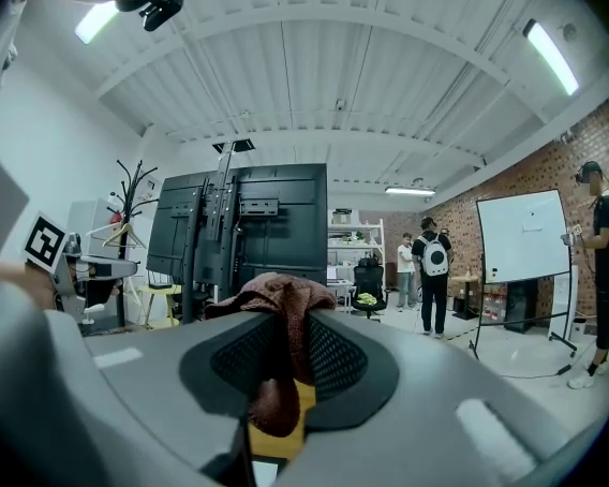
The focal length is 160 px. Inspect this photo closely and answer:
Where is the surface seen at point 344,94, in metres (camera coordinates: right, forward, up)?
(0.470, 1.330, 1.606)

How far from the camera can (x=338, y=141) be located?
1991mm

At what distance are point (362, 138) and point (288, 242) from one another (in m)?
2.046

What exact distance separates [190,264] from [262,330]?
0.774 metres

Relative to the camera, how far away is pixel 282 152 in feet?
7.914

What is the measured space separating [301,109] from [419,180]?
2.261m

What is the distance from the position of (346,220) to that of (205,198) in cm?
296.3

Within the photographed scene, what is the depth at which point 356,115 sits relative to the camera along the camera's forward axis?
5.291 feet

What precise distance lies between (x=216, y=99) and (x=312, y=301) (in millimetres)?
2309

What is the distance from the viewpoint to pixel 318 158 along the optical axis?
8.372 feet

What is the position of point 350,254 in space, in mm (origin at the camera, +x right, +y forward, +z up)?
(1095, 3830, -277)

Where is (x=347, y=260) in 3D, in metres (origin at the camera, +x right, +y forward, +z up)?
(1.037, 3.813, -0.402)

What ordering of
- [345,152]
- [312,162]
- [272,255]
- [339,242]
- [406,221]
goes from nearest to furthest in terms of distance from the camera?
[272,255], [345,152], [312,162], [339,242], [406,221]

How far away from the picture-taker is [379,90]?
1212 millimetres

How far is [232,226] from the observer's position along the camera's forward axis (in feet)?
2.228

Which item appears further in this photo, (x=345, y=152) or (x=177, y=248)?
(x=345, y=152)

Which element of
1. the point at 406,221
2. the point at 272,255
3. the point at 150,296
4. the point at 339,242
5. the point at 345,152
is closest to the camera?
the point at 272,255

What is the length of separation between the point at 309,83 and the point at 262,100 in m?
0.579

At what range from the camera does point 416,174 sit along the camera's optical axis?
277.4 cm

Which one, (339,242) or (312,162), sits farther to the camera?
(339,242)

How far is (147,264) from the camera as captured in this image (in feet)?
2.632

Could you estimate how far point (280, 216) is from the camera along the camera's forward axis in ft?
2.571

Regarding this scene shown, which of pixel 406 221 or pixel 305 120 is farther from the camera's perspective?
pixel 406 221
